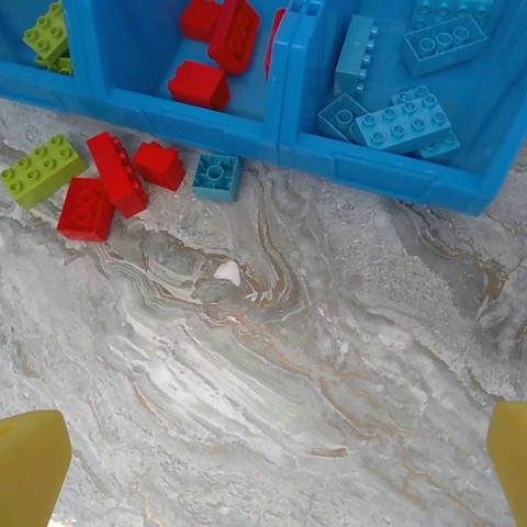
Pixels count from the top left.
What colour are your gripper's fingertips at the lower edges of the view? Yellow
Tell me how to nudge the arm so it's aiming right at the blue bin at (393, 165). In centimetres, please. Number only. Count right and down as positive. [8.2, -0.8]
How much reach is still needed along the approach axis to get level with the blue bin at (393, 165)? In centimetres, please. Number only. 22.6
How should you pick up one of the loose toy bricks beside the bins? Grip it firmly by two opposite sides
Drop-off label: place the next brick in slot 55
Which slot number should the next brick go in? The next brick should go in slot 55.
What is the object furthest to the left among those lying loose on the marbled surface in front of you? A green toy building brick
